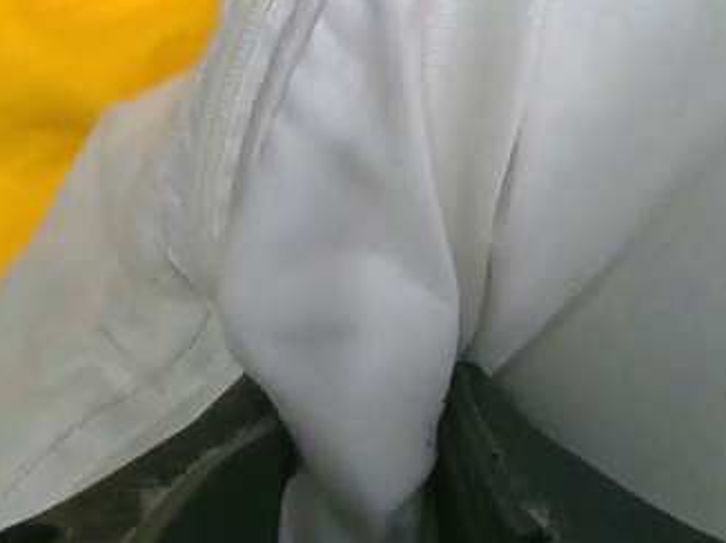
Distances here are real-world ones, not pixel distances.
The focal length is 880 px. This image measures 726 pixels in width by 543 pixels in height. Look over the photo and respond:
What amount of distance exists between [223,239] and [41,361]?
0.065 metres

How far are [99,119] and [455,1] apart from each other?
0.333ft

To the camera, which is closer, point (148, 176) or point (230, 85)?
point (230, 85)

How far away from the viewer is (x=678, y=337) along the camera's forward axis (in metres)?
0.159

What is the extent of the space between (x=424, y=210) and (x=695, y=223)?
0.057 metres

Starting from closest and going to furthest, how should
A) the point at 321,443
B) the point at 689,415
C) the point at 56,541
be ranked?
the point at 56,541 < the point at 321,443 < the point at 689,415

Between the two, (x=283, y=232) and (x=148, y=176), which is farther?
(x=148, y=176)

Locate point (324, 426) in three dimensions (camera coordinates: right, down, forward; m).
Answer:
(-0.005, 0.021, 0.121)

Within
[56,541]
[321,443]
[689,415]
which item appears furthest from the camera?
[689,415]

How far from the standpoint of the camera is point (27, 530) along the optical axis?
0.250 feet

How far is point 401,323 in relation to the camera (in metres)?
0.126

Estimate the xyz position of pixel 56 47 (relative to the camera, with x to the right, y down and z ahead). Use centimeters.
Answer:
(-7.1, -5.2, 20.5)

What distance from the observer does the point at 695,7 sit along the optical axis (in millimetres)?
158

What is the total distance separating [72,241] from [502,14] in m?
0.102

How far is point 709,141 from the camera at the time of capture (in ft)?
0.516

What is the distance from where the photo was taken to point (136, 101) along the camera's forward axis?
0.669 feet

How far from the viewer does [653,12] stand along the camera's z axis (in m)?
0.159

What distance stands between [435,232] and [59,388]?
3.30 inches

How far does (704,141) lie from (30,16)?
0.151 metres

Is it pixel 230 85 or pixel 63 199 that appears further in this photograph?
pixel 63 199

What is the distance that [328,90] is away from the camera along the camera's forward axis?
0.430ft

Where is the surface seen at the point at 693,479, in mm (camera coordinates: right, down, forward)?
(62, 39, 162)

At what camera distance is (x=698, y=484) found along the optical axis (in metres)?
0.162
